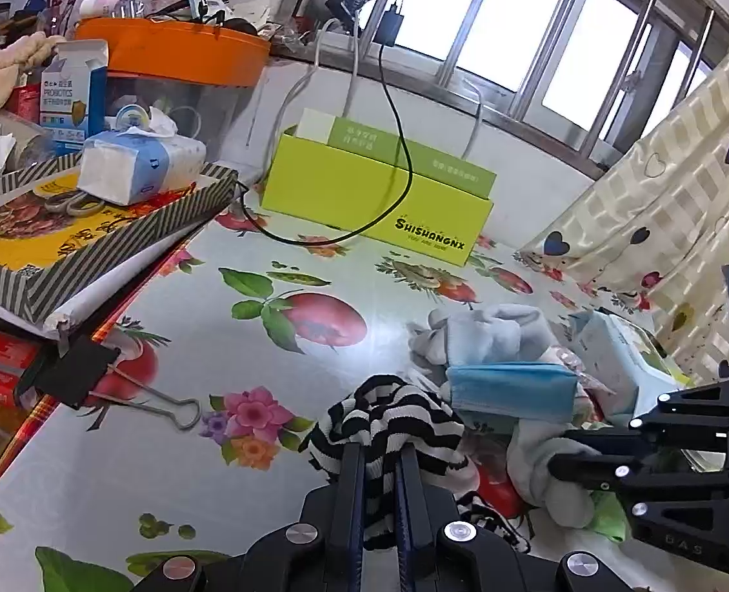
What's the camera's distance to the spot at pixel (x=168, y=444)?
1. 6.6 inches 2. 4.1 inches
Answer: 1
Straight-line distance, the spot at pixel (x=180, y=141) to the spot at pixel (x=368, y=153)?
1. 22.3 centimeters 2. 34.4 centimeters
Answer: 1
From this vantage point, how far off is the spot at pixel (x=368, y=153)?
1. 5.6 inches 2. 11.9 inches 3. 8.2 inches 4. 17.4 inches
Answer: 4
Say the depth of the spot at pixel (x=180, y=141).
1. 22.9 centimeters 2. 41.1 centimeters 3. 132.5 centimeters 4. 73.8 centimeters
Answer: 2
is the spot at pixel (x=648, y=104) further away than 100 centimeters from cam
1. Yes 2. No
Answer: 2
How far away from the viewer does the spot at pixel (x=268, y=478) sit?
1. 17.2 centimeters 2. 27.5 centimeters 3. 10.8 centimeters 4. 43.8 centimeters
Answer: 1
